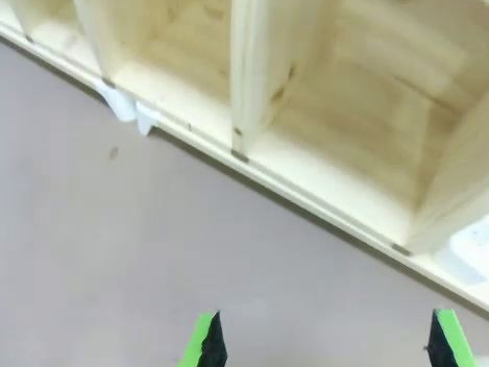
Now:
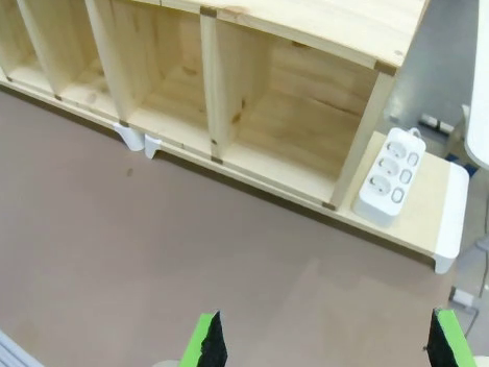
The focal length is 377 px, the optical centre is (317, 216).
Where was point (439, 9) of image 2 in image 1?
out of view
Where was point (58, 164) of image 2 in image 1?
[22, 131]
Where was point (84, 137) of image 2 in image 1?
[60, 94]
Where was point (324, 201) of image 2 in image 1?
[395, 242]
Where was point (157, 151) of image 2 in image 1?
[154, 128]
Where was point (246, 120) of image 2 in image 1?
[292, 98]
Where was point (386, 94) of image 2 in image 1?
out of view
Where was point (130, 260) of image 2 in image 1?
[103, 290]
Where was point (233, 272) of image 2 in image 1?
[248, 327]
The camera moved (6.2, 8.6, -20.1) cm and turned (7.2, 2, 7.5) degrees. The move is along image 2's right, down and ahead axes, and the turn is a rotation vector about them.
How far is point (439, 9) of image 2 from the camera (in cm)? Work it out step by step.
In image 1: out of view, so can't triangulate
Depth by eye ≈ 304.7 cm
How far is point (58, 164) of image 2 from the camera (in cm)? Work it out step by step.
In image 1: (22, 131)
Lens distortion: too large to triangulate
Depth by eye ≈ 58.6 cm
